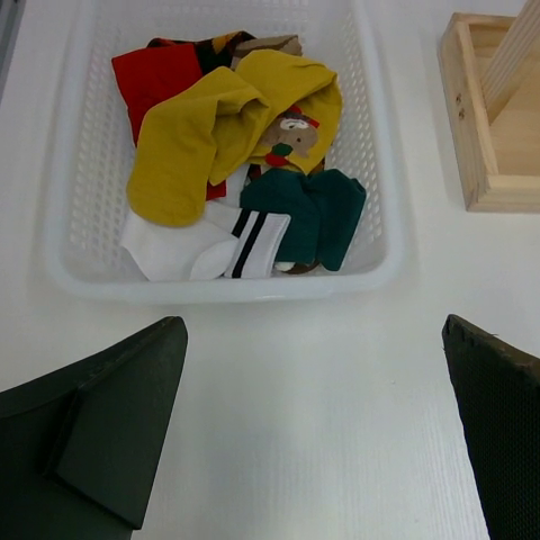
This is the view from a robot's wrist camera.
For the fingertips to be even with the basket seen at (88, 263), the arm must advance 140mm.
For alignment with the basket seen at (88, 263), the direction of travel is left.
